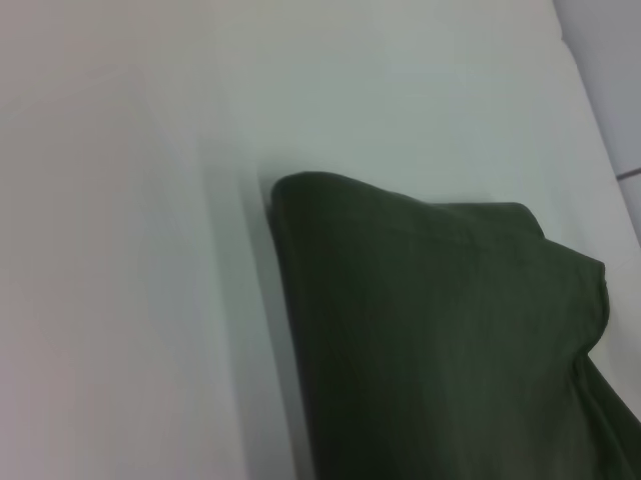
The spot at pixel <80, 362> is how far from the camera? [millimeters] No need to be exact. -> 153
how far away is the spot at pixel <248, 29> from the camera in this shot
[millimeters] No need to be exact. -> 252
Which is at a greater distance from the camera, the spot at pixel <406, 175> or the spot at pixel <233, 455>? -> spot at pixel <406, 175>
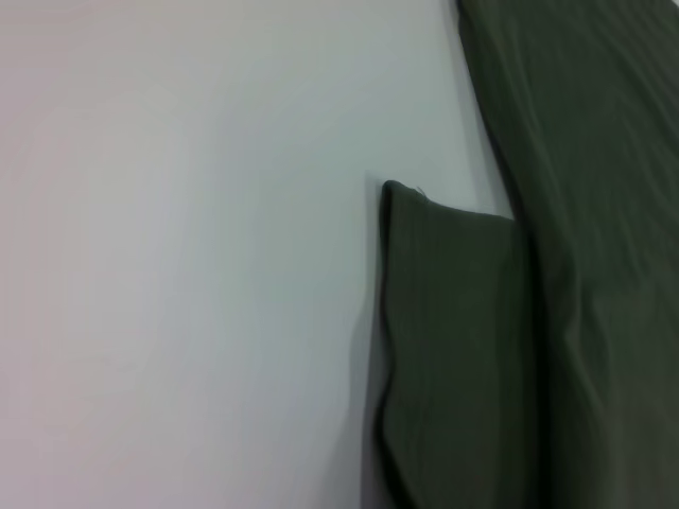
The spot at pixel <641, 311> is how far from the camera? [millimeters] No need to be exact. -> 326
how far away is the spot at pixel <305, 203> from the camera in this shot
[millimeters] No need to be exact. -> 219
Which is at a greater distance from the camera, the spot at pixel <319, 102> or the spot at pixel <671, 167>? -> spot at pixel <671, 167>
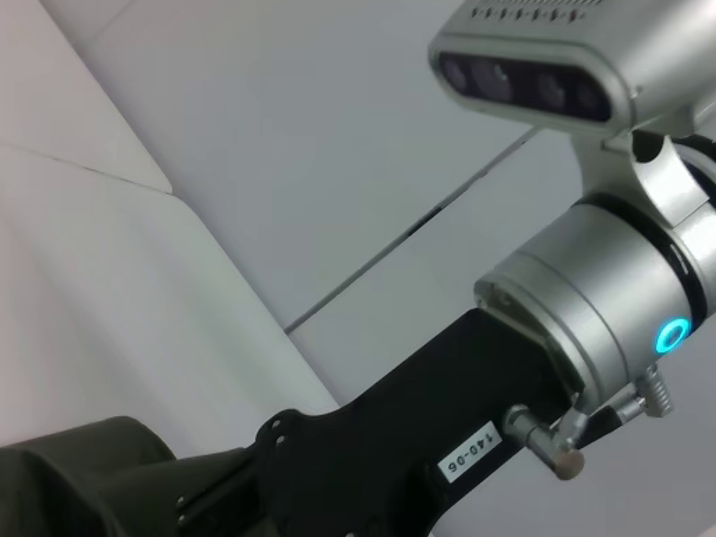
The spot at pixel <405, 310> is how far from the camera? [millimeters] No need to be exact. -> 813
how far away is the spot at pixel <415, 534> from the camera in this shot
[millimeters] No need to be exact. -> 262
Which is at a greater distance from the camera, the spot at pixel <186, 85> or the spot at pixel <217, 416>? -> spot at pixel <186, 85>
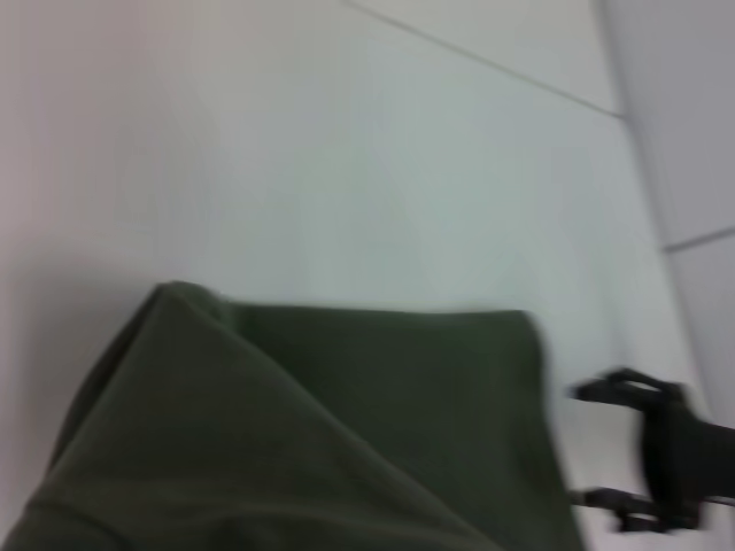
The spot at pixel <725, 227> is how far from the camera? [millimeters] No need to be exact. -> 807
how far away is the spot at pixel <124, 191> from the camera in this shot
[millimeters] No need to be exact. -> 325
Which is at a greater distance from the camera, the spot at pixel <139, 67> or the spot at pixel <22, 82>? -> spot at pixel <139, 67>
